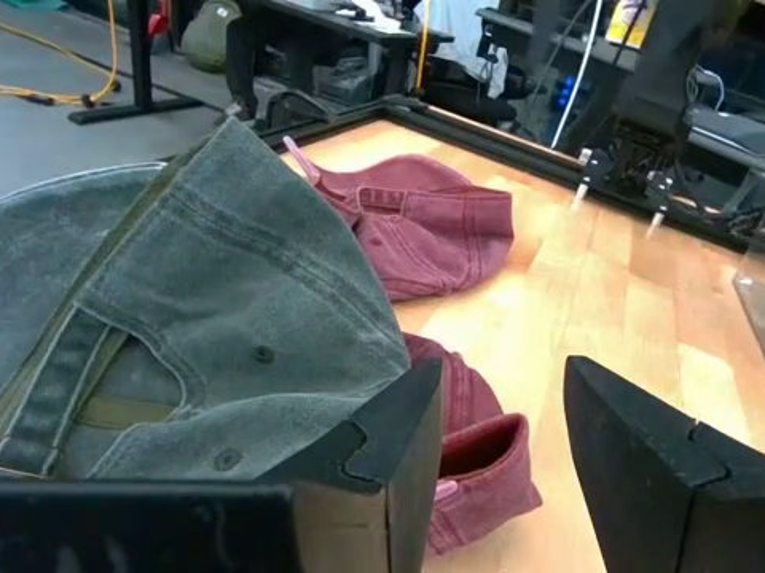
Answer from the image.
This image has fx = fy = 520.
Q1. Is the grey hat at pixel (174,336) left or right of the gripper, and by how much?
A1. 5.0 inches to the left, roughly.

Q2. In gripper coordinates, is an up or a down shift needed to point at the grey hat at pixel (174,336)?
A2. Move down.

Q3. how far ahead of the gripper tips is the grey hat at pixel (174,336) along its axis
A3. 3.6 inches in the pointing direction.

